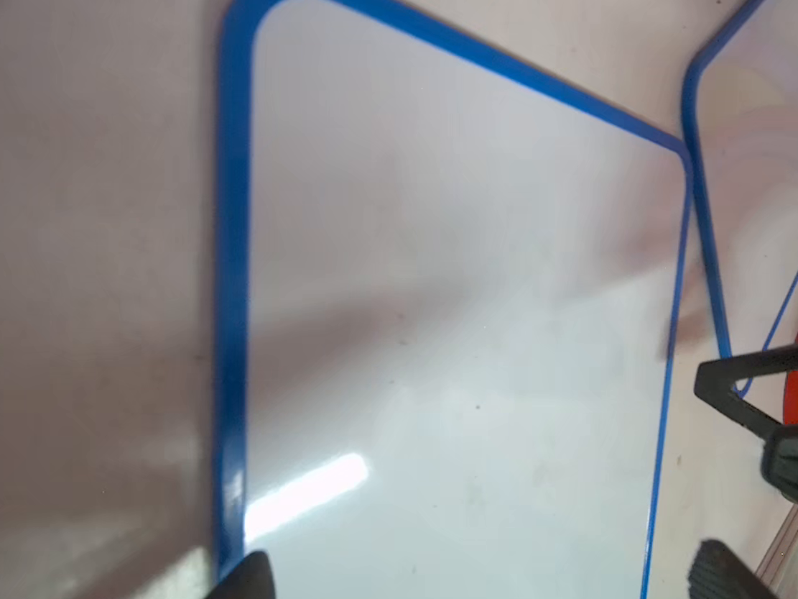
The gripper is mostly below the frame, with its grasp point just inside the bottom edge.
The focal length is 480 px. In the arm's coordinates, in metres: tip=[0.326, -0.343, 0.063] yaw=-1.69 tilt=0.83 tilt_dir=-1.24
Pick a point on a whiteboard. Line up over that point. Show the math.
Whiteboard: pixel (456, 214)
Where the gripper would land: (350, 497)
Gap right in the image ≈ 0.034 m
Gap up in the image ≈ 0.069 m
Image right, in the arm's axes = (cos(yaw), sin(yaw)) = (cos(-1.69), sin(-1.69)) = (-0.119, -0.993)
Image up, in the arm's axes = (-sin(yaw), cos(yaw)) = (0.993, -0.119)
Move = gap right × image right + gap up × image up = 0.034 × (-0.119, -0.993) + 0.069 × (0.993, -0.119) = (0.064, -0.042) m
New position = tip + move = (0.326, -0.343) + (0.064, -0.042) = (0.390, -0.385) m
Length of the move = √(0.064² + (-0.042)²) = 0.077 m
Already lined up (within 0.02 m)? 0.077 ≥ 0.02, so no
